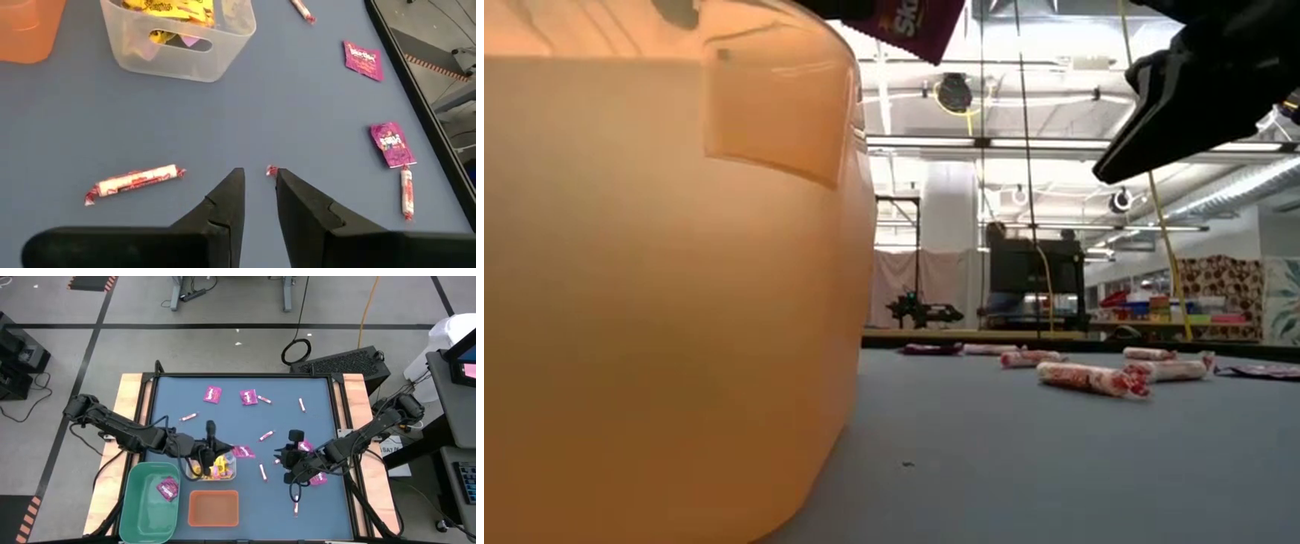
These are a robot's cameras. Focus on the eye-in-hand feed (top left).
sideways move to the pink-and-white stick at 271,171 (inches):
right by 1.0
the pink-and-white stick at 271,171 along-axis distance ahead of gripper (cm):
14.0
